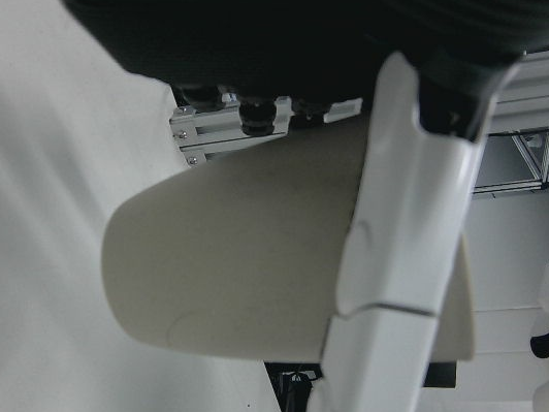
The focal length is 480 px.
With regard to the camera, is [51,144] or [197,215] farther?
[51,144]

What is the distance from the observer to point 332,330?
9.2cm

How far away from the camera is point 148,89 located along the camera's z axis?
17.51 inches

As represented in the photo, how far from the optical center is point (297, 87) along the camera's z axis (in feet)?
0.308

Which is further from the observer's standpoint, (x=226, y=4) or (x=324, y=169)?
(x=324, y=169)

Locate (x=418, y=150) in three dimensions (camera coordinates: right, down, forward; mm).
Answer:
(22, -9, 76)

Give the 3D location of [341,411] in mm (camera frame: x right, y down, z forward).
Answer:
(12, 38, 88)

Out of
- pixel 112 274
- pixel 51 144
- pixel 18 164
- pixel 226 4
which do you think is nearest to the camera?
pixel 226 4

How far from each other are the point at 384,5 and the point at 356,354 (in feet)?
0.186

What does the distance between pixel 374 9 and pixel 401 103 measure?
0.015 meters

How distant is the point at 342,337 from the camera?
0.088m

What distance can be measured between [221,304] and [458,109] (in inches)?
2.87

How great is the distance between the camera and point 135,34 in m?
0.084

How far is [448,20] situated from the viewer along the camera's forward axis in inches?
2.58

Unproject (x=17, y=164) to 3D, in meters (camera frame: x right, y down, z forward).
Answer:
(-0.146, -0.023, 0.265)

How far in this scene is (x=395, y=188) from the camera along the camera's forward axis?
78 millimetres

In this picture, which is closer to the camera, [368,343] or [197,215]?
[368,343]

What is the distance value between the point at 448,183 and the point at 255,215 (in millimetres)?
52

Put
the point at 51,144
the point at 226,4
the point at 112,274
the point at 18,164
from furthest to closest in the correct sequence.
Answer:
1. the point at 51,144
2. the point at 18,164
3. the point at 112,274
4. the point at 226,4

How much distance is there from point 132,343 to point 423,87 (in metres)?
0.343

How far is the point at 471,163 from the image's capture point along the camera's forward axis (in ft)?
0.253

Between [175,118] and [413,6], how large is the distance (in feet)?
1.439

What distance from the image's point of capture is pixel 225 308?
0.119m
